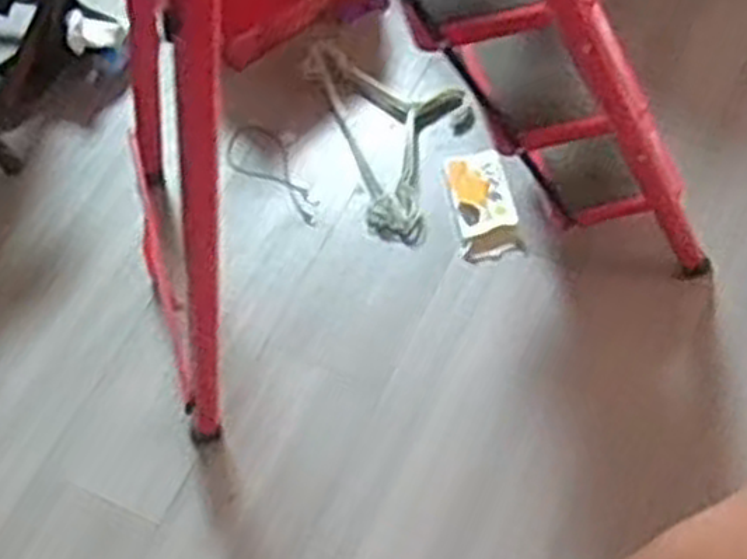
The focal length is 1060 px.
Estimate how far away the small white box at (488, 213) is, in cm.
172.7
